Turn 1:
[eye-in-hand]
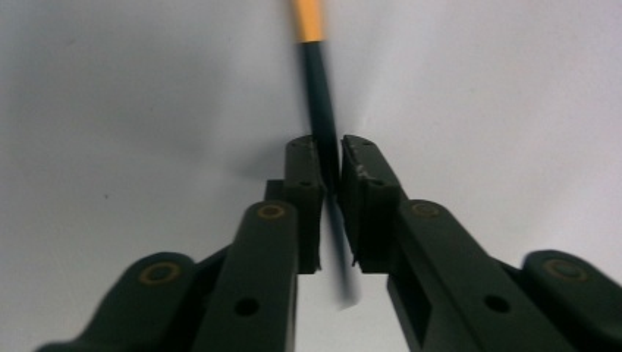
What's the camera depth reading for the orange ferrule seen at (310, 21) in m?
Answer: 0.088 metres
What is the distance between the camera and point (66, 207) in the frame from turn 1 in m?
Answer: 0.094 metres
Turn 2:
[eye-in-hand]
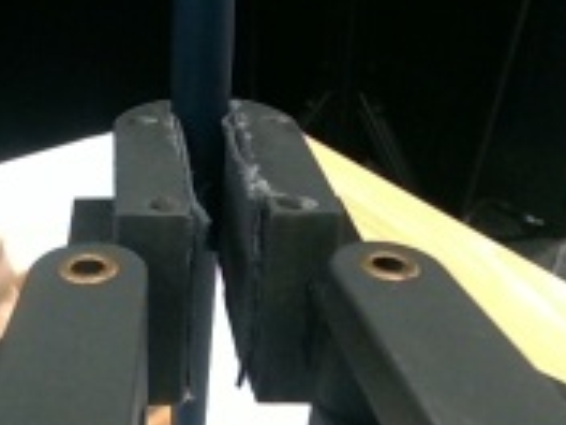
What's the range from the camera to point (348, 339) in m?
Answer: 0.073 metres
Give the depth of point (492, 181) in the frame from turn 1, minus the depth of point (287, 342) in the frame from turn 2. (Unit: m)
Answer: 0.038 metres
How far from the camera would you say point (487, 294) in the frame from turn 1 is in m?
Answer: 0.050 metres
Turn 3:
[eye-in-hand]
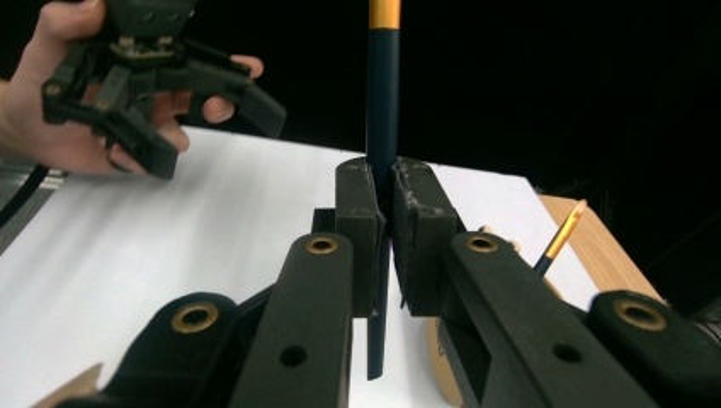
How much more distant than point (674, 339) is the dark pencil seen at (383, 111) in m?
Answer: 0.049 metres
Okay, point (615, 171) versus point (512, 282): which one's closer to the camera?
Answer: point (512, 282)
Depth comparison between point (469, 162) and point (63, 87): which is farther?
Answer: point (469, 162)
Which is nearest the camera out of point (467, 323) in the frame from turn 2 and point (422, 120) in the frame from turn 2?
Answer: point (467, 323) in the frame from turn 2
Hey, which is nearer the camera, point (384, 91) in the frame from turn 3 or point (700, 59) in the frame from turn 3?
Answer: point (384, 91) in the frame from turn 3
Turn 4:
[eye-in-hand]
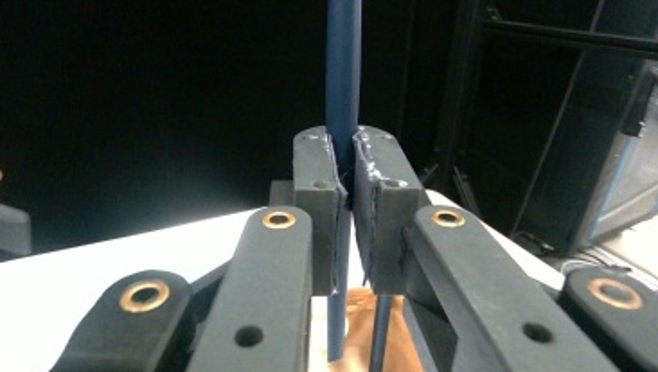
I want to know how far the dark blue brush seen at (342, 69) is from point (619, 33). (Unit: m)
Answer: 1.286 metres
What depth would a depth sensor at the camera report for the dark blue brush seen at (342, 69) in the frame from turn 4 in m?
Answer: 0.101 metres
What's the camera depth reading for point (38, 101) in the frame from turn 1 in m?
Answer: 0.082 metres
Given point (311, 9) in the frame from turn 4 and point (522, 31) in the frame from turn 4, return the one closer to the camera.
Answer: point (311, 9) in the frame from turn 4
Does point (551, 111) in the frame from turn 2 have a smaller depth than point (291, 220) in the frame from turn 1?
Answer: nope
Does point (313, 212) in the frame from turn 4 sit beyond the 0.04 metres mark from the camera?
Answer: yep
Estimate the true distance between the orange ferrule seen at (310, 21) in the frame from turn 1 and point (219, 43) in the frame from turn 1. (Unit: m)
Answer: 0.026 metres
